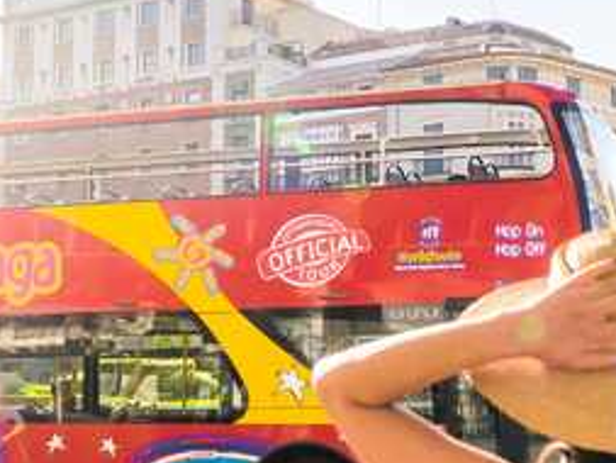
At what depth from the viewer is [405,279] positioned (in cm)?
1034

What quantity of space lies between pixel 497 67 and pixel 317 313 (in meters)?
50.1

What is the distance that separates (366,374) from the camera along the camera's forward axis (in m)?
2.19

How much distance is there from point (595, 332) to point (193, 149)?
935cm

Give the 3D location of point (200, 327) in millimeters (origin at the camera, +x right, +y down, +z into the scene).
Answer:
(-861, 771, 10751)

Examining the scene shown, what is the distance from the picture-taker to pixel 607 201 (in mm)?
10308

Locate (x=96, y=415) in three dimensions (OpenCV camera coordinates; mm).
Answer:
(-1746, 1513, 11039)

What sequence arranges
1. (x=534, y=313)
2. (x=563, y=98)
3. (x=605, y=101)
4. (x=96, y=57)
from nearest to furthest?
(x=534, y=313)
(x=563, y=98)
(x=605, y=101)
(x=96, y=57)

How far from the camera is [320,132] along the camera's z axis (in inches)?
423

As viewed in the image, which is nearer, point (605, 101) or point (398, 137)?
point (398, 137)

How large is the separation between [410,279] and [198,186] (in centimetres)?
197

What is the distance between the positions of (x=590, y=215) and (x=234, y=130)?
3.85 meters

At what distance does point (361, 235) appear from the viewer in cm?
1044

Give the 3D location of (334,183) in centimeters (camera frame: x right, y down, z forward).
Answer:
(21, -38, 1064)

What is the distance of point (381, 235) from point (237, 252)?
119 cm

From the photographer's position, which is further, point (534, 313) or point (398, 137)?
point (398, 137)

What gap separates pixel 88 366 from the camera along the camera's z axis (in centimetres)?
1109

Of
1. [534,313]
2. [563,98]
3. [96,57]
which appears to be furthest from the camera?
[96,57]

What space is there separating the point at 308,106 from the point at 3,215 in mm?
2836

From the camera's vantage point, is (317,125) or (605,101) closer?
(317,125)

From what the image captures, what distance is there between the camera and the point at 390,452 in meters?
2.21

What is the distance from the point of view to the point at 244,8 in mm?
70610

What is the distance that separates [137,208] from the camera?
1109 cm
